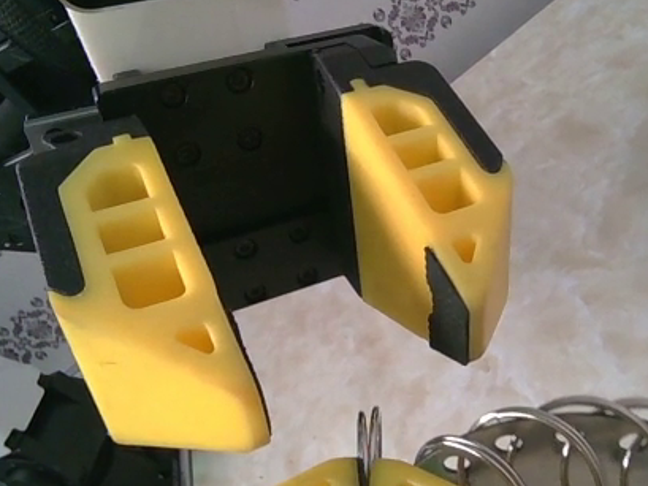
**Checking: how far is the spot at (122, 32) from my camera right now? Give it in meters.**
It's roughly 0.141 m from the lens.

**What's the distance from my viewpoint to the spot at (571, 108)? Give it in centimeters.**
Roughly 54.0 cm from the viewpoint.

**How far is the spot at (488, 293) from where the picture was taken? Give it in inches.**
About 4.3 in from the camera.

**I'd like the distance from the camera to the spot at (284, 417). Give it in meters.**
Estimated at 0.510 m.

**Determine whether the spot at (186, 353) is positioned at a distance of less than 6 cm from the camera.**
no

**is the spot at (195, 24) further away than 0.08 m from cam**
yes

